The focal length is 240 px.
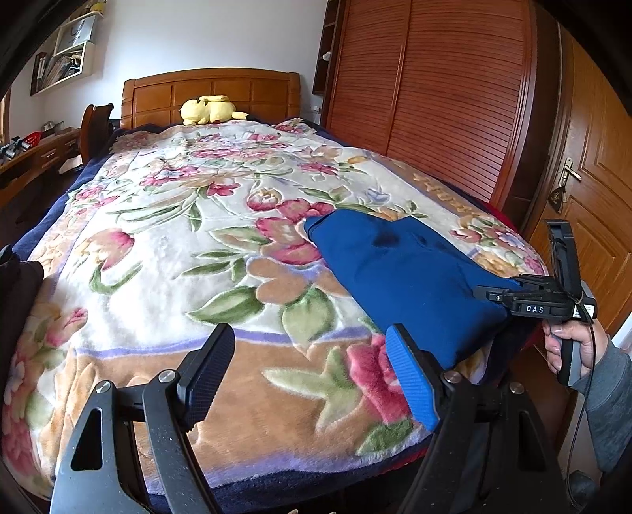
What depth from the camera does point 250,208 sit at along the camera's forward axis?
1.587 ft

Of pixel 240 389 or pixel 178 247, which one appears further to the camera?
pixel 178 247

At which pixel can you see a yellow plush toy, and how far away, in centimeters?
(209, 110), 119.1 centimeters

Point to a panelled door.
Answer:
[593, 190]

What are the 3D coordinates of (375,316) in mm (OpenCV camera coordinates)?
(73, 58, 266)

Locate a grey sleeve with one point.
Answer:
[610, 399]

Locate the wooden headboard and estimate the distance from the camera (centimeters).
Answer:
[213,91], 130.7 centimeters

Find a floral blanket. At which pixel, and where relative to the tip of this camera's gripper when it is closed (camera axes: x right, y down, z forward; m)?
[166, 245], offset (-0.232, -0.066, 0.213)

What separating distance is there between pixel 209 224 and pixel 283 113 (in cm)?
165.2

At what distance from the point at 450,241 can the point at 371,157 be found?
0.484 m

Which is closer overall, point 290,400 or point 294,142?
point 290,400

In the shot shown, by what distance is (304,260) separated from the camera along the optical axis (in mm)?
366

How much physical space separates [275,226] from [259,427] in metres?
0.345

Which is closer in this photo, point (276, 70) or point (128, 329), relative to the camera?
point (128, 329)

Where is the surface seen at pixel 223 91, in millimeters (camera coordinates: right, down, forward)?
(-625, -1242, 1341)

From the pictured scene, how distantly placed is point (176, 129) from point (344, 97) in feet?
3.487

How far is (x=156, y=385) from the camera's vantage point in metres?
0.065

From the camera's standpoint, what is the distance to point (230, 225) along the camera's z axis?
1.376 feet

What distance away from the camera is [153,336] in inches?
8.46

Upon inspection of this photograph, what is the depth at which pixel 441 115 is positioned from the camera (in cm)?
75.7

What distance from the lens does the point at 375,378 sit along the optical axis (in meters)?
0.209

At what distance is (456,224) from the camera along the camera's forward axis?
1.788 feet
